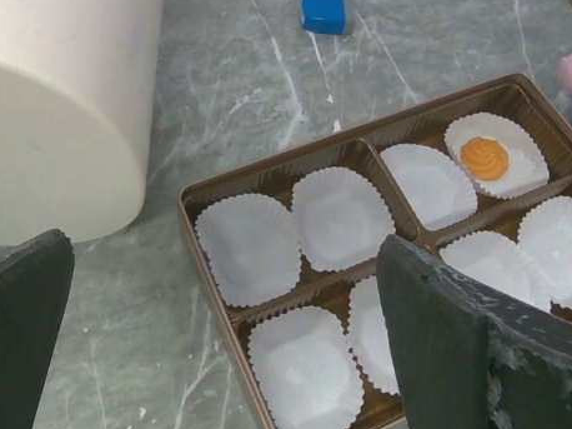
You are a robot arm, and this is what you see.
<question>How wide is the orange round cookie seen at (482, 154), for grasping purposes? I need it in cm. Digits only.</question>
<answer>4.1</answer>
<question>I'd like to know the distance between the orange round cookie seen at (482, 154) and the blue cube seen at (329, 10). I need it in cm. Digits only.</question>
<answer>20.0</answer>
